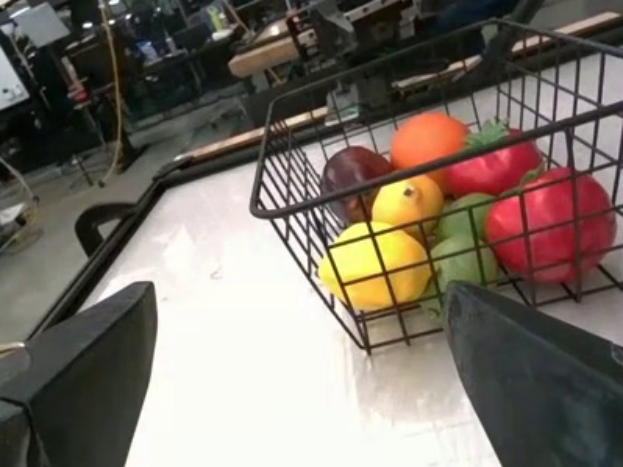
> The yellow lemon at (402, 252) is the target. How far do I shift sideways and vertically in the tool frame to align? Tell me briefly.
Move the gripper 0.075 meters right and 0.063 meters down.
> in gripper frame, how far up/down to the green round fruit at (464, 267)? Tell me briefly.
You'd move 0.076 meters down.
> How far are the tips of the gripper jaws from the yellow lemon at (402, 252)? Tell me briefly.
It measures 0.199 meters.
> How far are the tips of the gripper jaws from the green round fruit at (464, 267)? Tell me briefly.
It measures 0.226 meters.
